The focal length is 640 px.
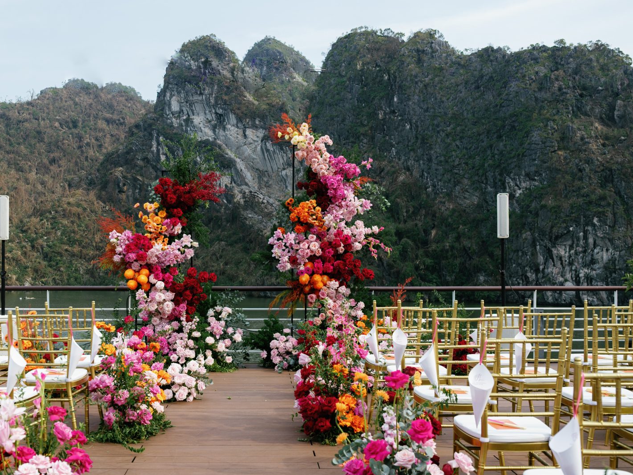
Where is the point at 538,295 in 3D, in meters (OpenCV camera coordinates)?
(11.92, 3.20, 35.96)

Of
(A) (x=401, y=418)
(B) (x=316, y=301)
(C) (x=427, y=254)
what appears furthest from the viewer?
(C) (x=427, y=254)

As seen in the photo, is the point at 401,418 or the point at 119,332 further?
the point at 119,332

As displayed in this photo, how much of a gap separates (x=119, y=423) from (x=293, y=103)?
4344 centimetres

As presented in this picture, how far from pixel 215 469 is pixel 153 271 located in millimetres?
2520

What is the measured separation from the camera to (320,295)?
583 centimetres

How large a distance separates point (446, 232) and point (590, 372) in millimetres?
35263

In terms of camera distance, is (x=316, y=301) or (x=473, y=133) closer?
(x=316, y=301)

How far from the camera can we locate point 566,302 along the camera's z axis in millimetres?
29531

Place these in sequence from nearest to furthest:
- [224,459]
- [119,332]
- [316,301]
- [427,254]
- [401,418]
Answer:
[401,418] → [224,459] → [119,332] → [316,301] → [427,254]

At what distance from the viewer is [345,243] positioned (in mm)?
5953

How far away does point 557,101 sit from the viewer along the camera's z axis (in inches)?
1412

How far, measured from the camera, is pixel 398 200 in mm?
38122

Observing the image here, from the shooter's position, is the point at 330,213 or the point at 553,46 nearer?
the point at 330,213

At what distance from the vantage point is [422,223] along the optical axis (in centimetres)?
3741

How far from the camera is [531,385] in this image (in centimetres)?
356

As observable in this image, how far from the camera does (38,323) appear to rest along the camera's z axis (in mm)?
4770

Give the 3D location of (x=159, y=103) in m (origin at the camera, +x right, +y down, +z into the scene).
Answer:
(-9.71, -8.22, 39.11)

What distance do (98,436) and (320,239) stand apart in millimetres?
2775

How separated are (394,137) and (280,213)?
111 feet

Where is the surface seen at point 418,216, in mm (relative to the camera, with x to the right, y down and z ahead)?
(5741, -1149, 37699)

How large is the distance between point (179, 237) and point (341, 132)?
116 ft

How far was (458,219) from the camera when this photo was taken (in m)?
36.8
